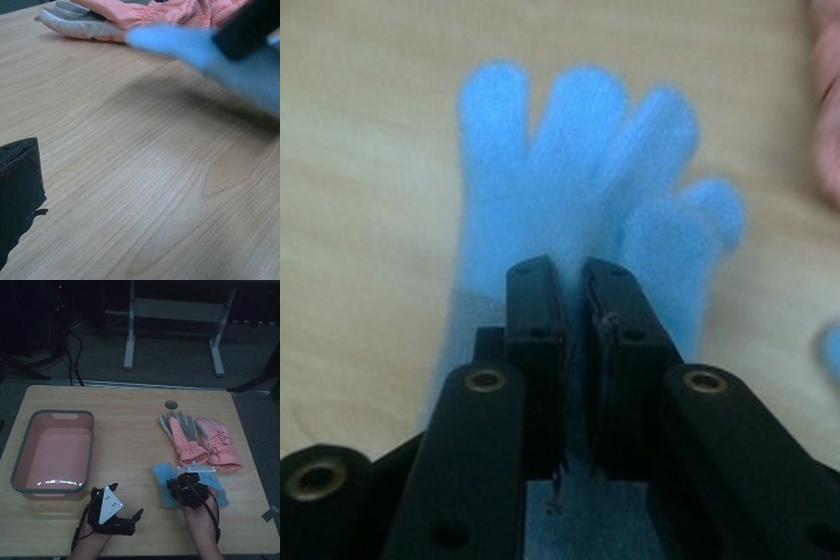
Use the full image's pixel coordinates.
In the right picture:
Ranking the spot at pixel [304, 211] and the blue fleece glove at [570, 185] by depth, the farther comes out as the spot at pixel [304, 211].
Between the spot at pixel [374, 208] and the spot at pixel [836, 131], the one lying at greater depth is the spot at pixel [374, 208].
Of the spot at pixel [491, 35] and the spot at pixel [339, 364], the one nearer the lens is the spot at pixel [339, 364].
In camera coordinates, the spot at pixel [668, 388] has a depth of 2.8 inches.
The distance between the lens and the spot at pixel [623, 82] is 7.8 inches.
